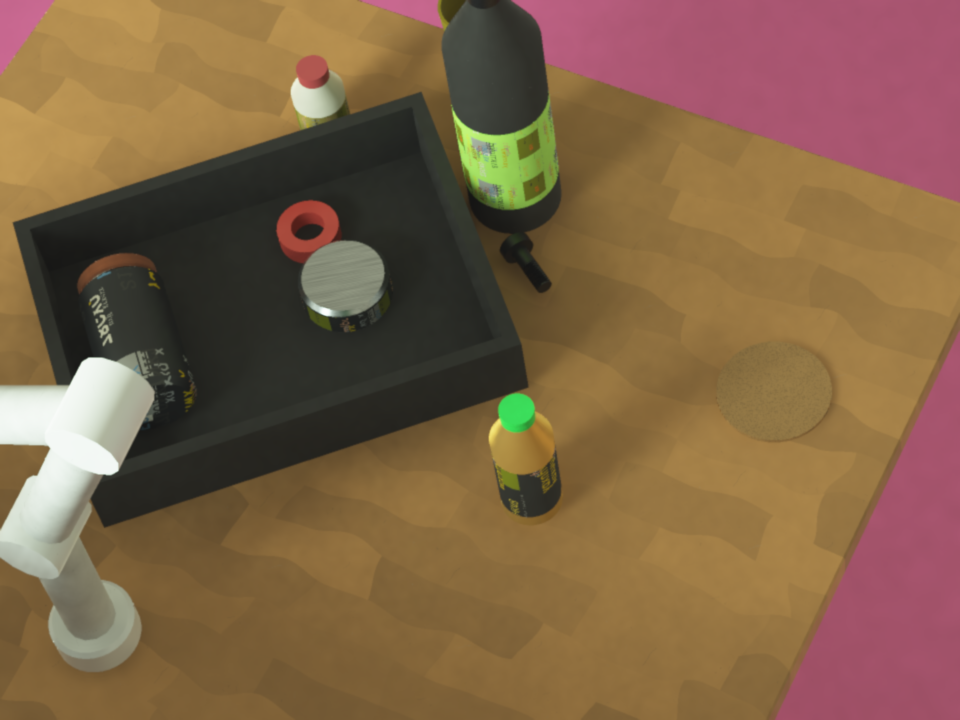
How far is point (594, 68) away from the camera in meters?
3.567

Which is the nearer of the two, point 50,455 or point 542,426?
point 50,455

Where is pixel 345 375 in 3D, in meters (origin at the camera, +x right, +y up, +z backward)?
(-0.123, -0.014, -2.320)

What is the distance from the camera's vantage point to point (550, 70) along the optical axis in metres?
2.483

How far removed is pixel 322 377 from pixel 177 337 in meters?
0.137

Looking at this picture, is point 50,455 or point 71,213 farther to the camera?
point 71,213

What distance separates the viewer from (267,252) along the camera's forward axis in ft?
7.875

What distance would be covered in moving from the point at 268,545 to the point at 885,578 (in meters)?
1.112

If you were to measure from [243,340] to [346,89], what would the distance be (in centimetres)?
30.0

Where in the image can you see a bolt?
(523, 257)

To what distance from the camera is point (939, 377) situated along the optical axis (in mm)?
3251

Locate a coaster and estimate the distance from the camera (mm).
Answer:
[774,391], 2264 mm

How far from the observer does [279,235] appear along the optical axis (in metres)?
2.386

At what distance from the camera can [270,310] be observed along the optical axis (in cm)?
236.6

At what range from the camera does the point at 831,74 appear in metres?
3.520

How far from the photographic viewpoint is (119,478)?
2.207 meters

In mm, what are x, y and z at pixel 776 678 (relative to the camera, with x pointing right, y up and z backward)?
(248, -266, -2124)

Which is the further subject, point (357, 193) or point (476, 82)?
point (357, 193)

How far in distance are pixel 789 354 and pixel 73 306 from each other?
0.670m
